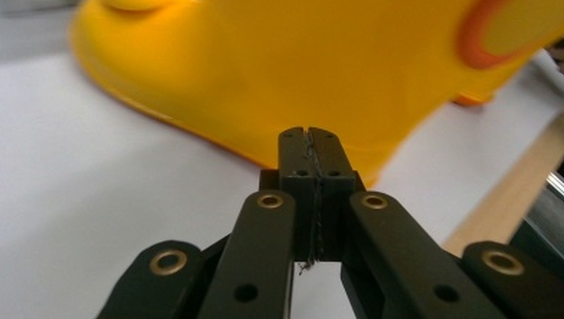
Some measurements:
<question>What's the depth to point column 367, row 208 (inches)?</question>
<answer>2.9 in</answer>
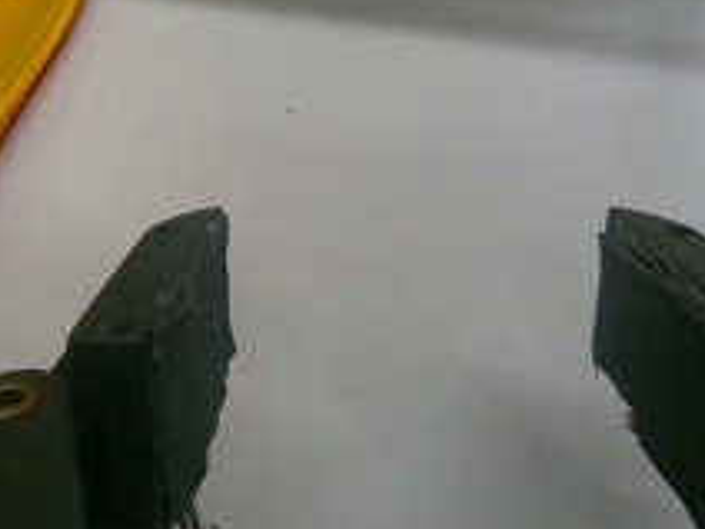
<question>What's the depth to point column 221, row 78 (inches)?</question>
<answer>7.1 in</answer>
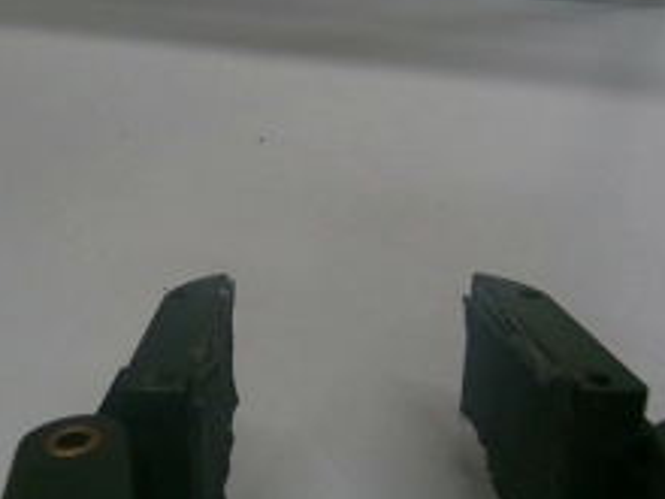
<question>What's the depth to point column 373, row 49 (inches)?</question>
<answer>7.6 in</answer>
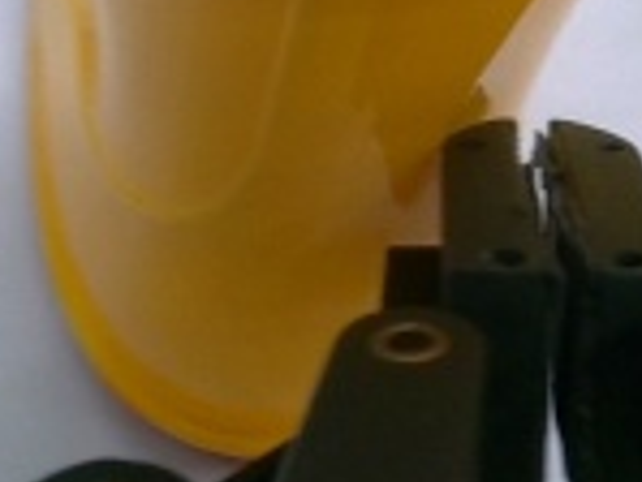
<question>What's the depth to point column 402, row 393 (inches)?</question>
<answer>2.8 in</answer>
